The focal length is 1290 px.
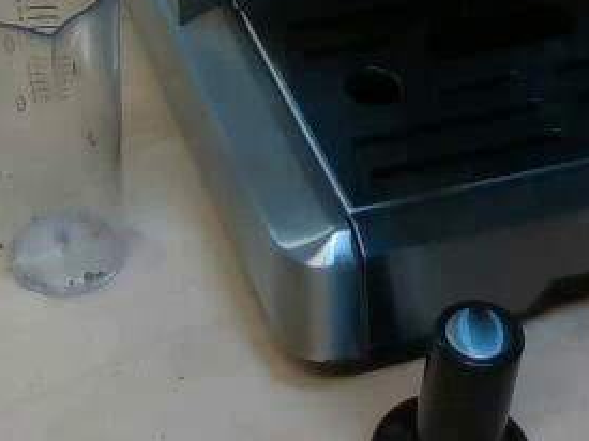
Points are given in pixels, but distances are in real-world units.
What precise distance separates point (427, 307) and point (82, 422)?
11.3 centimetres

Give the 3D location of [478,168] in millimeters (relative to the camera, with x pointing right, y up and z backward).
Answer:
(57, 16, -406)

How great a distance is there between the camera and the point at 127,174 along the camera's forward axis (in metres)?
0.480

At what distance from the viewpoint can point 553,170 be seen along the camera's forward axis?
0.408 m

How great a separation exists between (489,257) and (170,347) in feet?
0.351

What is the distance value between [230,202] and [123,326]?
0.054 metres

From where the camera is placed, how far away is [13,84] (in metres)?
0.373

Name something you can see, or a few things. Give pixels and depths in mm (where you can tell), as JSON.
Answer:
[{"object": "black knob", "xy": [455, 439], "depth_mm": 360}, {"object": "clear measuring glass", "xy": [48, 116]}, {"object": "espresso machine", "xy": [313, 255], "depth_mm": 384}]

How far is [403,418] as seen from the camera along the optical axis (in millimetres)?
389

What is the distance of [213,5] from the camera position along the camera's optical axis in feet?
1.530

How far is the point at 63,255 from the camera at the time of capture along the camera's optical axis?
42.6 cm

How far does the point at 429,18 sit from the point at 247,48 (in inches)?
2.55

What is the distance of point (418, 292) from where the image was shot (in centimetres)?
39.7

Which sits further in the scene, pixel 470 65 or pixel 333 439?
pixel 470 65

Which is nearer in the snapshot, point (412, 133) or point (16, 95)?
point (16, 95)

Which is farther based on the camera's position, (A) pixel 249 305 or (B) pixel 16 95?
(A) pixel 249 305

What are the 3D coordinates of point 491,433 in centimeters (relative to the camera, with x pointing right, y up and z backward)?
(5.5, -6.0, -35.9)

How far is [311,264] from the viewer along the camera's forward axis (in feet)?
1.257
